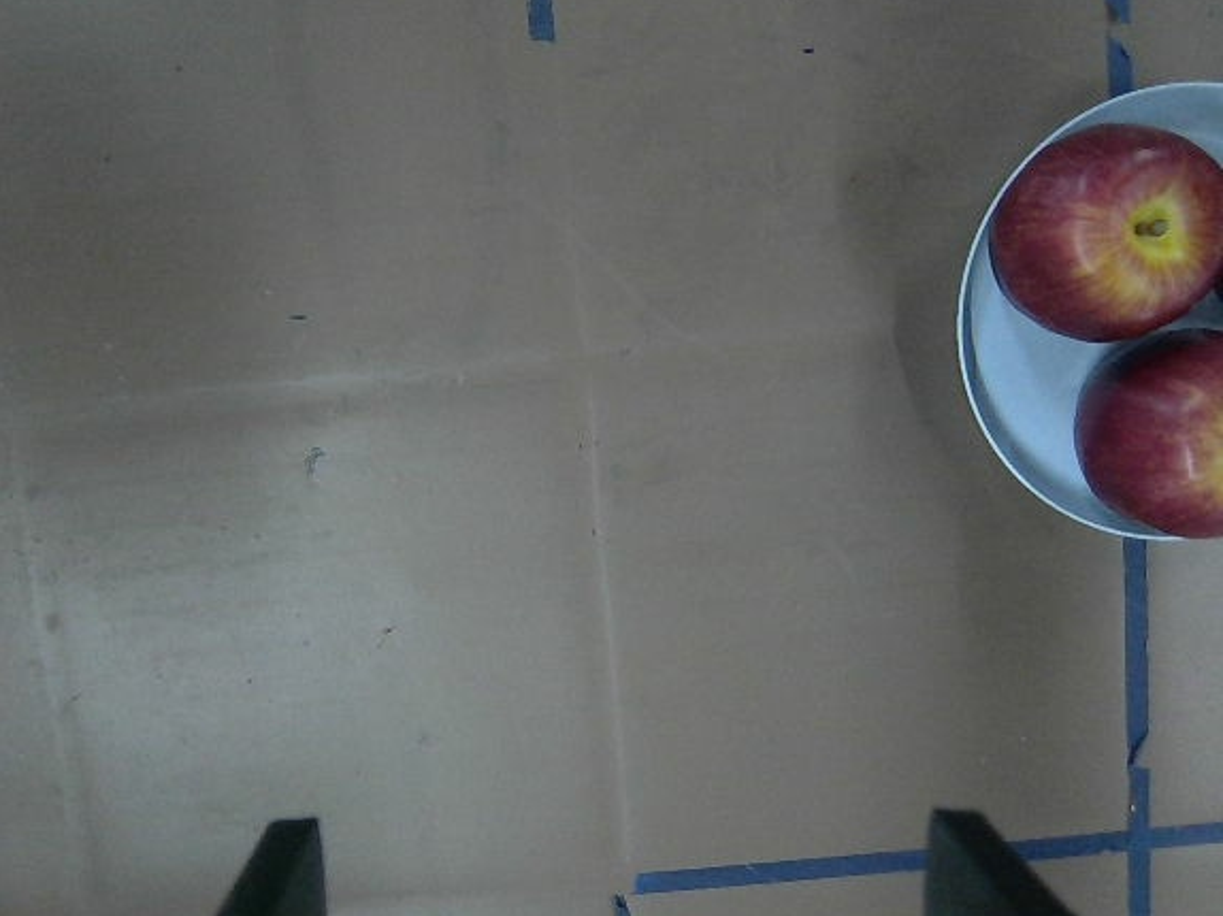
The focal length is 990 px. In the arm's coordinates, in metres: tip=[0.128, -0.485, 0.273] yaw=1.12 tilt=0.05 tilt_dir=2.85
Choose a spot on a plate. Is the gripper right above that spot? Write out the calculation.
Plate: at (1002, 378)
Spot straight below the gripper: (584, 581)
Gap right in the image ≈ 0.175 m
Gap up in the image ≈ 0.084 m
Image right, in the arm's axes = (cos(yaw), sin(yaw)) = (cos(1.12), sin(1.12)) = (0.436, 0.900)
Image up, in the arm's axes = (-sin(yaw), cos(yaw)) = (-0.900, 0.436)
Move = gap right × image right + gap up × image up = 0.175 × (0.436, 0.900) + 0.084 × (-0.900, 0.436) = (0.001, 0.194) m
Target = tip + move = (0.128, -0.485) + (0.001, 0.194) = (0.129, -0.291) m
Length of the move = √(0.001² + 0.194²) = 0.194 m
Lined up (within 0.02 m)? 0.194 ≥ 0.02, so no
